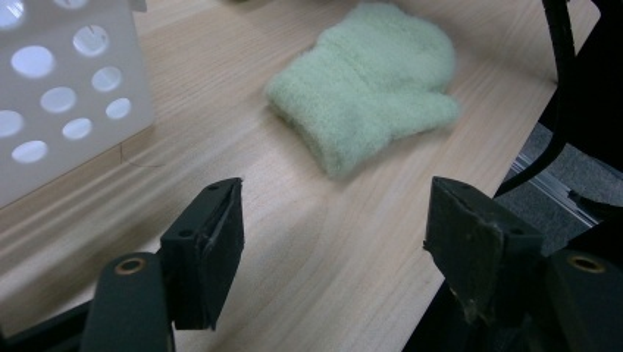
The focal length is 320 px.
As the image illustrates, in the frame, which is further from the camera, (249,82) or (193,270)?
(249,82)

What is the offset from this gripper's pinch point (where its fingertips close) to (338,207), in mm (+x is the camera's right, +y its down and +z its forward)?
(3, 7, 30)

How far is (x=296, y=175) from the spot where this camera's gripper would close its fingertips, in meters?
0.037

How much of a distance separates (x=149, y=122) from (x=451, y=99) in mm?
159

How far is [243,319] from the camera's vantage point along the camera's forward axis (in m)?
0.112

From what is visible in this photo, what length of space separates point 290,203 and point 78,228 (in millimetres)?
79

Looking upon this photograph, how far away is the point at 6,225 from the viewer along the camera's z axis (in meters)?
0.109

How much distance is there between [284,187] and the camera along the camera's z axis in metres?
0.142

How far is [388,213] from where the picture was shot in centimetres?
14.8

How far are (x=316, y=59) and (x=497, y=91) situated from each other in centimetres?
13.1

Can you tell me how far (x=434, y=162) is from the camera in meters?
0.170

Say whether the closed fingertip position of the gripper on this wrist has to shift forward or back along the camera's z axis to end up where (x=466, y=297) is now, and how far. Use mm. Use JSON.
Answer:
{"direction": "back", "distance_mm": 37}

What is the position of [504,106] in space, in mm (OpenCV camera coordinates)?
(126, -46, 207)

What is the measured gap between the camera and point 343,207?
0.471 feet

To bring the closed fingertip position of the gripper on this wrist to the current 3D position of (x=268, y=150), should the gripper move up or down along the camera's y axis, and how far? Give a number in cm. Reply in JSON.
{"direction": "up", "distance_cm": 2.0}

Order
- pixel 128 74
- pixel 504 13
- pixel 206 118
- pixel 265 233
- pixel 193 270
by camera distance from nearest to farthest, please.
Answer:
pixel 193 270 → pixel 128 74 → pixel 265 233 → pixel 206 118 → pixel 504 13

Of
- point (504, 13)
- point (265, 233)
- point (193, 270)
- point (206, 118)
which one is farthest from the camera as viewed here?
point (504, 13)

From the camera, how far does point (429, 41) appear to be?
192mm

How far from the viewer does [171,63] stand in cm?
16.0

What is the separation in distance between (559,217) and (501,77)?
0.950 meters

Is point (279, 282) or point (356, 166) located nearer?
point (279, 282)

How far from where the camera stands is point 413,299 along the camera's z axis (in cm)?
13.0

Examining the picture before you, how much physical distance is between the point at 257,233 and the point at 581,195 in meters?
1.235

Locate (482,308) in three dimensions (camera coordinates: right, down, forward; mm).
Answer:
(38, 29, 70)

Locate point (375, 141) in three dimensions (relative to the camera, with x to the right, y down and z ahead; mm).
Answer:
(31, -17, 155)

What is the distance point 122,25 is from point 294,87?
77 millimetres

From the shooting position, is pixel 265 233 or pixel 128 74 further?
pixel 265 233
